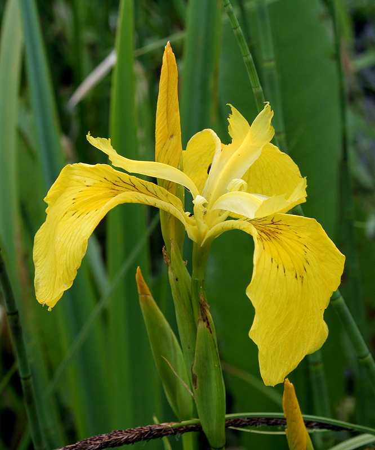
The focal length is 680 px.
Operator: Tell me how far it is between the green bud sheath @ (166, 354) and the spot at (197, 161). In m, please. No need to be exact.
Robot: about 0.07 m
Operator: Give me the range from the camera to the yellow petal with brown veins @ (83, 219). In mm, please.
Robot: about 199 mm
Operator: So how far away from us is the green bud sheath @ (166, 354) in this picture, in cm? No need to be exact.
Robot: about 22 cm
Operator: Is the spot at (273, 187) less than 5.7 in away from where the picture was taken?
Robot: no
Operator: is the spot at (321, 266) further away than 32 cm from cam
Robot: no
